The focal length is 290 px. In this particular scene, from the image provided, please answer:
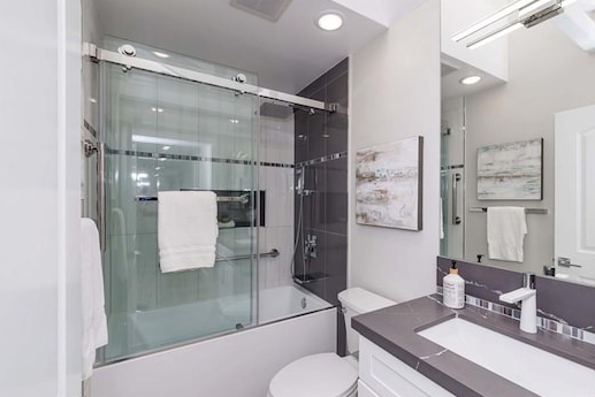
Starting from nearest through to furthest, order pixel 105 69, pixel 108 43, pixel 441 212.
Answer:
pixel 441 212
pixel 105 69
pixel 108 43

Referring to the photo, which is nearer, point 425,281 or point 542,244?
point 542,244

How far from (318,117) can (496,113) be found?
1.42 meters

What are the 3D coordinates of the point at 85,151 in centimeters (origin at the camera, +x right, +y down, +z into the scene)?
(-94, -21, 138)

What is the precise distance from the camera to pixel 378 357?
980 millimetres

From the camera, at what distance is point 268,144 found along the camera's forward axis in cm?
275

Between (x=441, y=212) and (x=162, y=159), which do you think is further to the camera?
(x=162, y=159)

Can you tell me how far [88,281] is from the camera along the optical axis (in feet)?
3.44

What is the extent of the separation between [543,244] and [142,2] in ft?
7.36

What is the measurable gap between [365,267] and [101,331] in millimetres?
1411

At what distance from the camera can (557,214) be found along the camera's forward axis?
3.19 ft

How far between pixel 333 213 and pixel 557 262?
1.44m

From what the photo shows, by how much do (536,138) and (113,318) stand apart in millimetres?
2276

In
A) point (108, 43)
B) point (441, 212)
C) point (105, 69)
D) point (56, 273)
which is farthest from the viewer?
point (108, 43)

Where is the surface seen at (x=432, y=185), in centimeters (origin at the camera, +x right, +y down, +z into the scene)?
(71, -6, 144)

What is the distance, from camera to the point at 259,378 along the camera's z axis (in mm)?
1783

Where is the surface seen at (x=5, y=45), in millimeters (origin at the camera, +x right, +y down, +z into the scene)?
(-334, -176, 363)

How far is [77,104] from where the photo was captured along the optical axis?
65 centimetres

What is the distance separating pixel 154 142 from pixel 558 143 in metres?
2.08

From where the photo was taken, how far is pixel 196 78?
74.4 inches

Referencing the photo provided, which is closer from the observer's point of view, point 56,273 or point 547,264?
point 56,273

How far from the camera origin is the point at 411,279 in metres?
1.54

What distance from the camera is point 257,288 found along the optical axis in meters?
2.05
